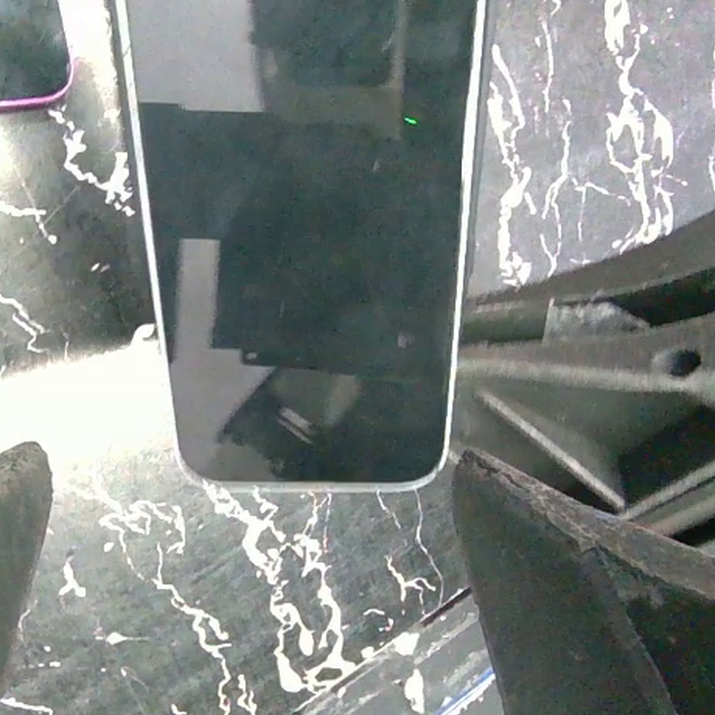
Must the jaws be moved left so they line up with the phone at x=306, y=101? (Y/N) N
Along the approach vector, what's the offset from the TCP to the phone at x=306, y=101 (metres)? ~0.040 meters
